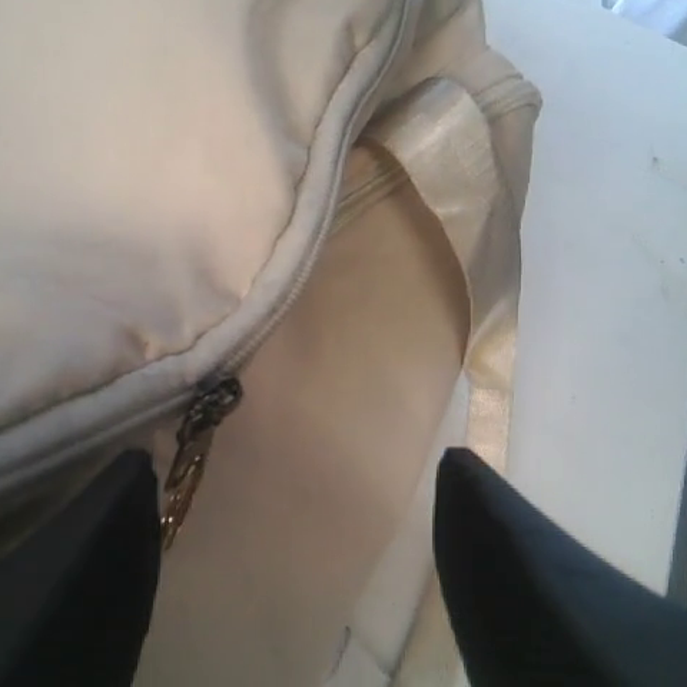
finger alignment to the pale webbing strap near 434,132 (inches) = right by 1.8 and up by 1.8
forward gap from fingertips along the gripper's axis to the pale webbing strap near 434,132 (inches) = 5.3
